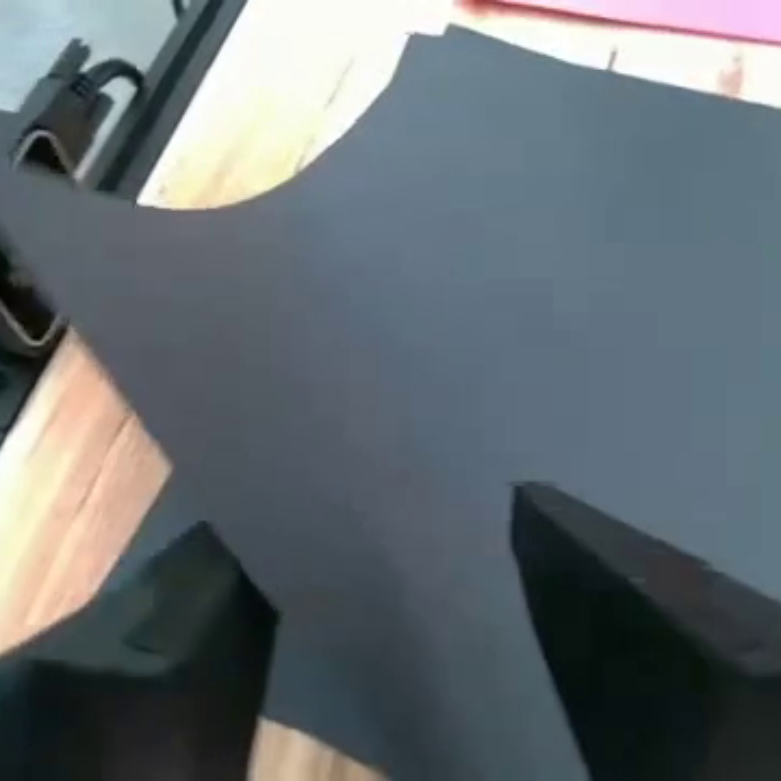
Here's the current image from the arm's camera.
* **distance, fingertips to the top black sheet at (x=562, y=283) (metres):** 0.124
